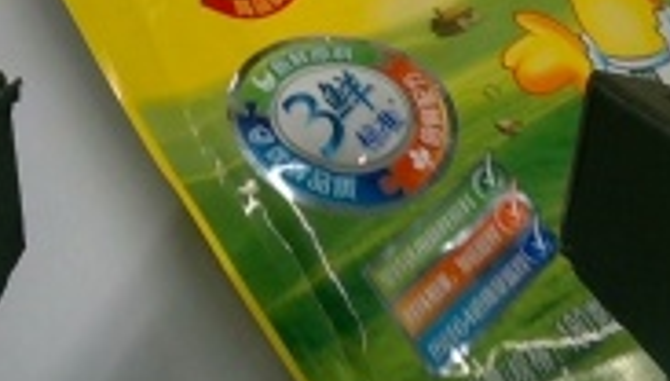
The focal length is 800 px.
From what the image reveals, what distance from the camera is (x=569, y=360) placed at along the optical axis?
13.8cm

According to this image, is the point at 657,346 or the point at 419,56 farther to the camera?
the point at 419,56

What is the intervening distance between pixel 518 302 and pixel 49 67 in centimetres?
9.7

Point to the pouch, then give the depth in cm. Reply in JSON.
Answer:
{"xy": [382, 93], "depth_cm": 15.3}

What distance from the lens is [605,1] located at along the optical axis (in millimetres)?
179

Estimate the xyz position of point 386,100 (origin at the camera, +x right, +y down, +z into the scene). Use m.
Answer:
(0.009, -0.017, 0.153)

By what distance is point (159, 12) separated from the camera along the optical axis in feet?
0.48

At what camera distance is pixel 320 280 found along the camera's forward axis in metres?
0.13

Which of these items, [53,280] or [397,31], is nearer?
[53,280]

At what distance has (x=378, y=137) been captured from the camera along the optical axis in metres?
0.15

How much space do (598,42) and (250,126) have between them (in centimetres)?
7.8

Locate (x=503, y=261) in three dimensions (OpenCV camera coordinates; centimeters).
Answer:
(2.9, 1.2, 14.2)

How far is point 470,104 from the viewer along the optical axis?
0.513ft

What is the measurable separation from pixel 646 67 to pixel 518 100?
3.3cm

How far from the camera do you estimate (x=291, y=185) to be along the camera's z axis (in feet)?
0.46

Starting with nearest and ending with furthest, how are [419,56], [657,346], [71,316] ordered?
[657,346] < [71,316] < [419,56]

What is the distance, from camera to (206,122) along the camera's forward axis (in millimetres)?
141
